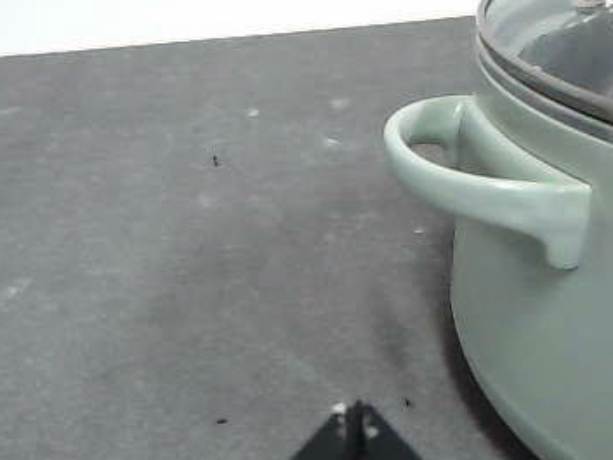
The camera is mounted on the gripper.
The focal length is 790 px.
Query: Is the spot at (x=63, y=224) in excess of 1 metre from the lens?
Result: No
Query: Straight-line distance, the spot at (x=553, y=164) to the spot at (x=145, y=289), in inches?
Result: 9.6 inches
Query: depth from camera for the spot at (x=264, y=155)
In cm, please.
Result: 52.5 centimetres
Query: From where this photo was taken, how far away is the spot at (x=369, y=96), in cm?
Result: 60.6 centimetres
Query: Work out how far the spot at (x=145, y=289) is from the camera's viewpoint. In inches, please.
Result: 15.7 inches
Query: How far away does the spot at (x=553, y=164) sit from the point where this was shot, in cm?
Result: 20.7 centimetres
